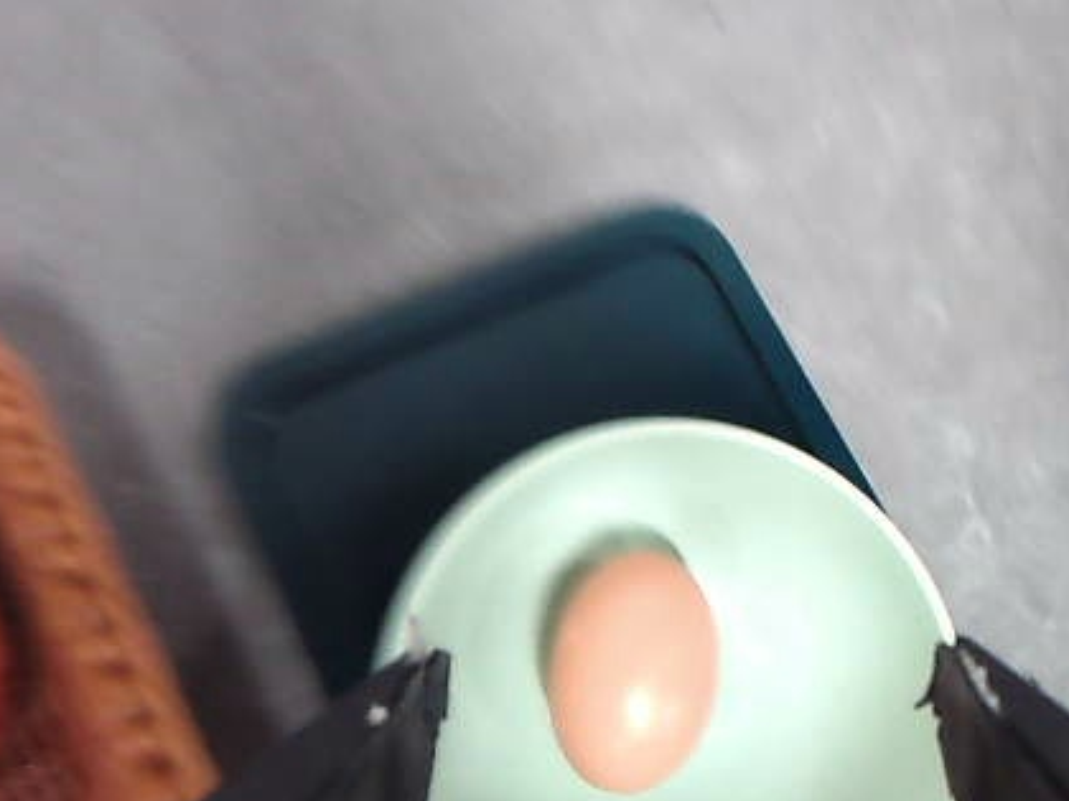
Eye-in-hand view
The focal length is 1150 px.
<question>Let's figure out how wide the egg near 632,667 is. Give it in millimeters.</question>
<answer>about 45 mm</answer>
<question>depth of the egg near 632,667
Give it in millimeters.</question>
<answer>about 296 mm</answer>
